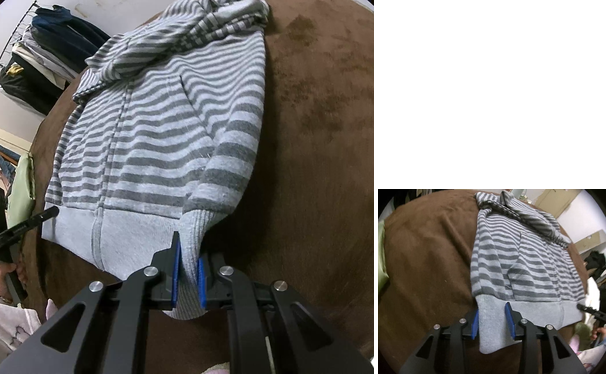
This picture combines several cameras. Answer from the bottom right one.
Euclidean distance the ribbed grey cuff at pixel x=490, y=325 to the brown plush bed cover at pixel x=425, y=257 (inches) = 6.1
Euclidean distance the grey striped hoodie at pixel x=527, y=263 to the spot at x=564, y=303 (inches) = 5.9
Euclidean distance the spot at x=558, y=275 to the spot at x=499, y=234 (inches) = 7.8
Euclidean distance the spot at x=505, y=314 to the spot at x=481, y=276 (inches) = 2.5
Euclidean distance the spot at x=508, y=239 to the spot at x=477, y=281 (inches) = 5.0
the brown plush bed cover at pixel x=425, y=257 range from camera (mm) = 117
